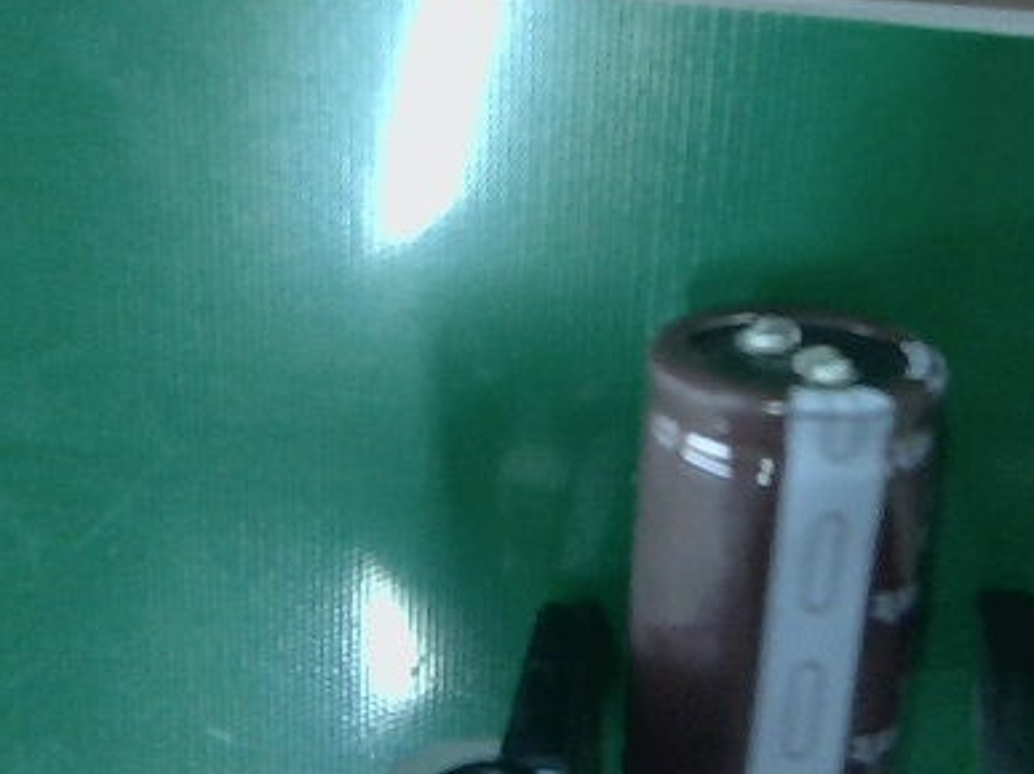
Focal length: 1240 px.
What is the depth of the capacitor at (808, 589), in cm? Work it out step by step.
Real span ≈ 2.9 cm
Edge pixels: (634, 573), (919, 600)
Span in the image = sqrt((919 - 634)^2 + (600 - 573)^2) = 286 px
Depth = focal length * real span / span in the image = 1240 * 2.9 / 286 = 12.6 cm
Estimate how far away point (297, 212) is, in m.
0.142
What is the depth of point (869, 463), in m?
0.118
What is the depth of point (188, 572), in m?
0.154
